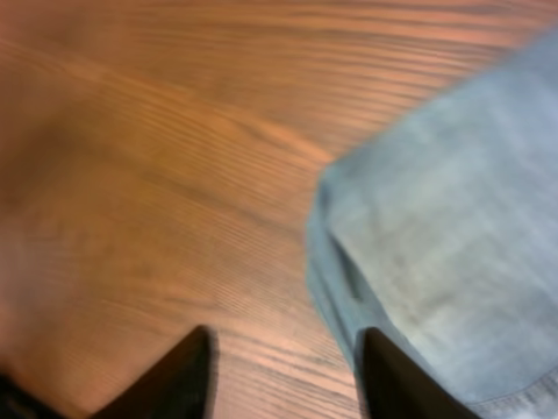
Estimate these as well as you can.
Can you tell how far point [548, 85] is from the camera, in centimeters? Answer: Roughly 23.6 centimeters.
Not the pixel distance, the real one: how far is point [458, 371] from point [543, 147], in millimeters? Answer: Estimated: 169 millimeters.
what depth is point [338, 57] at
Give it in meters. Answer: About 0.276 meters.
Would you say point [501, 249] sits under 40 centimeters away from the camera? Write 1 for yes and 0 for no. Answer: 1
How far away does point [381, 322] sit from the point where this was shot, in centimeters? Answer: Point [381, 322] sits about 28.8 centimeters away.
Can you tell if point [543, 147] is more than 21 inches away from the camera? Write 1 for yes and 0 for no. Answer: 0
